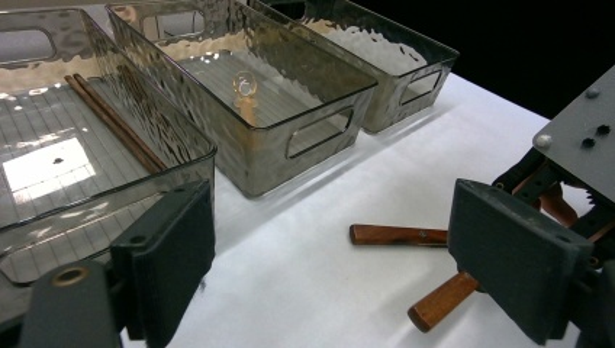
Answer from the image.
The distance from the camera to the point at (134, 86) is 0.273 meters.
The actual distance between the point at (316, 36) and the point at (134, 86) is close to 0.208 meters.
The distance from the camera to the point at (316, 36) is 0.371 meters.
Looking at the point at (599, 119) and the point at (343, 216), the one further back is the point at (343, 216).
Seen from the camera, the point at (298, 70) lies at a depth of 0.380 meters.
Along the camera's viewing axis, the point at (493, 257) is 0.078 meters out.
The straight-line distance between the point at (599, 119) and the point at (343, 216) is 0.182 meters.
